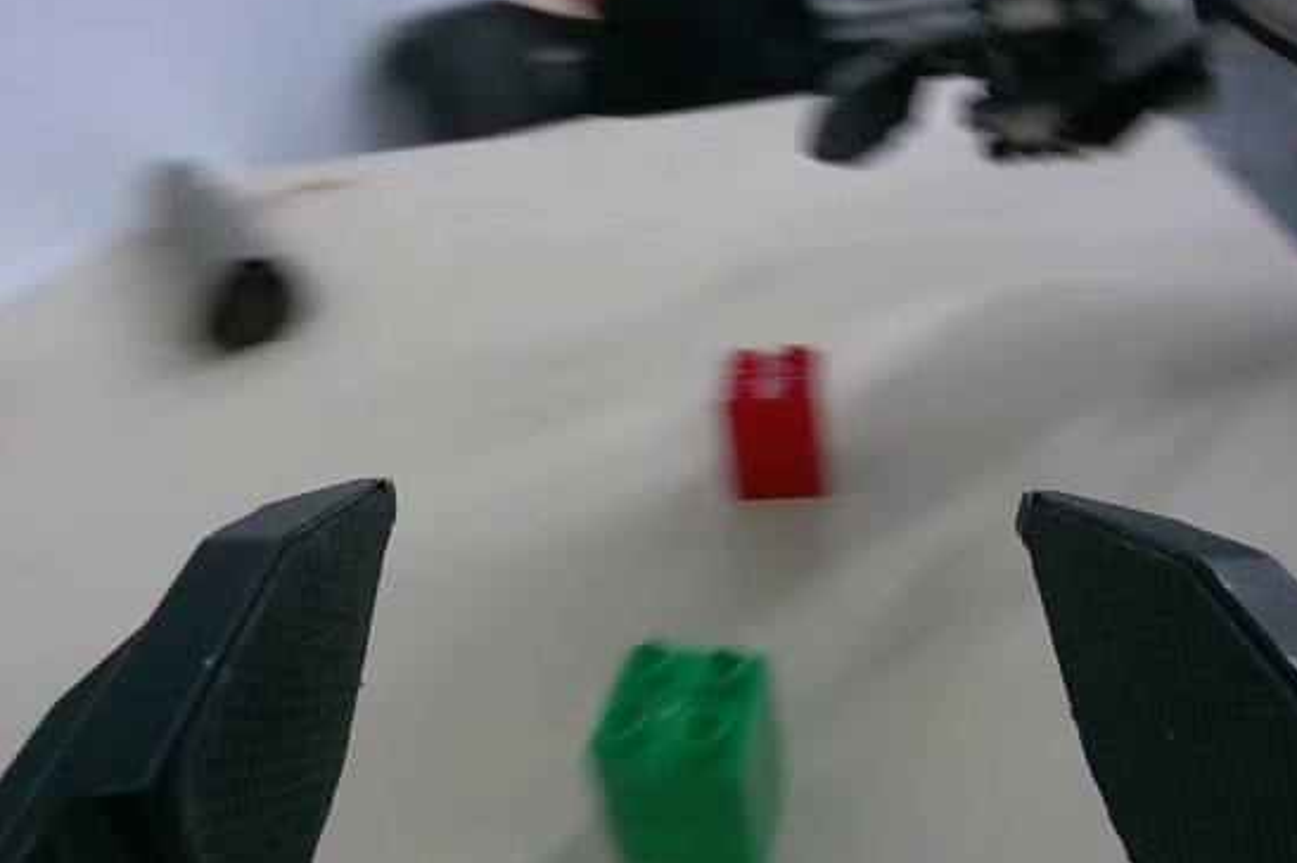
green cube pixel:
(x=693, y=759)
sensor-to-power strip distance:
Not in view
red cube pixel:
(x=771, y=425)
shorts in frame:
Nope
